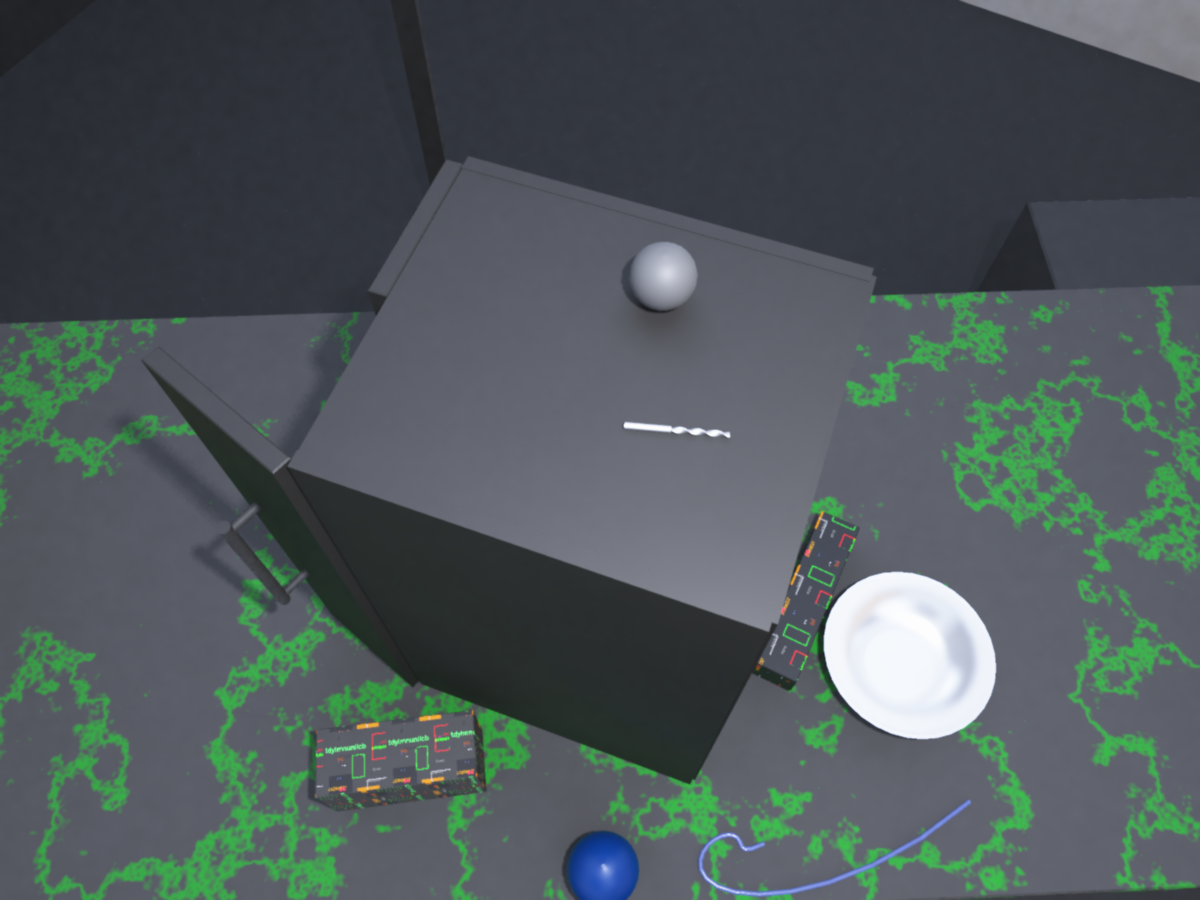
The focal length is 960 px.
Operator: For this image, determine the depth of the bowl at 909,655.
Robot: 1.015 meters
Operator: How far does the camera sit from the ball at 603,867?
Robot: 0.858 meters
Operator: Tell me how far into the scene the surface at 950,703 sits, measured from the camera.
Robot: 0.981 meters
